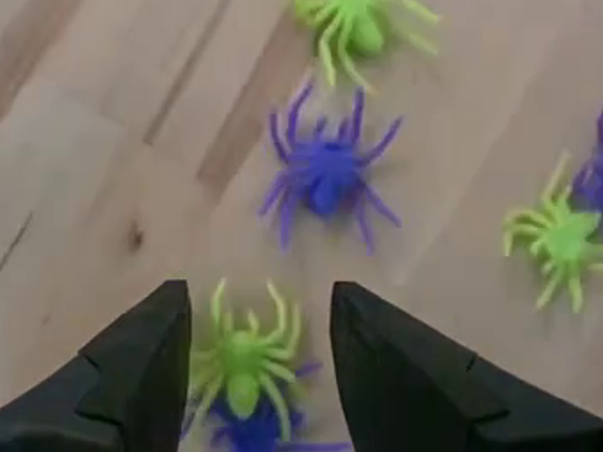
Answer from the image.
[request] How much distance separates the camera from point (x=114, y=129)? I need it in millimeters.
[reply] 106
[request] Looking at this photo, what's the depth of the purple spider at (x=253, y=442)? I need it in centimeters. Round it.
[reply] 12
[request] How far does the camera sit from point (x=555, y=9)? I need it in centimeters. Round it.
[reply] 14
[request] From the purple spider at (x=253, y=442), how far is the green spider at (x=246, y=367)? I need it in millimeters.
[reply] 16
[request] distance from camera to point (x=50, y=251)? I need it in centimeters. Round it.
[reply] 10
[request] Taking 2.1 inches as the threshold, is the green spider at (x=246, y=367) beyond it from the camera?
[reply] yes
